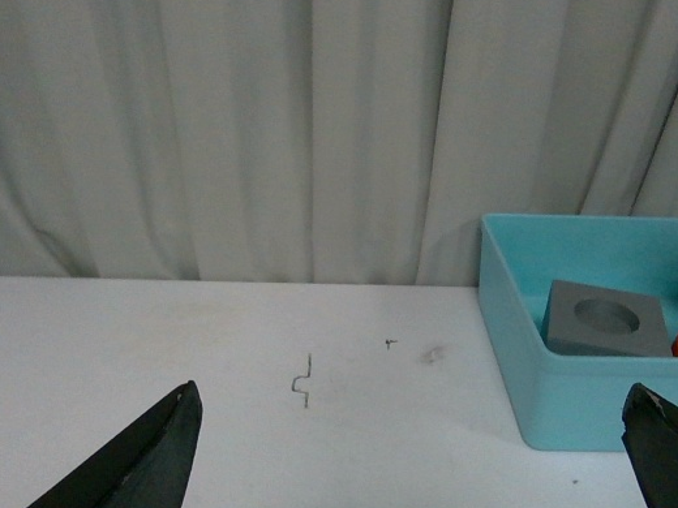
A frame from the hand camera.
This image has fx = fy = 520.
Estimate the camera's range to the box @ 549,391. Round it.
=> 0.36 m
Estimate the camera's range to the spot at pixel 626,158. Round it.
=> 0.51 m
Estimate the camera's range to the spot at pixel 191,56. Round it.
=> 0.47 m
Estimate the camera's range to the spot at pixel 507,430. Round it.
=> 0.42 m
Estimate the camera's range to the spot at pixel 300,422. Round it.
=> 0.43 m
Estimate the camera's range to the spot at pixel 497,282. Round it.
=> 0.48 m
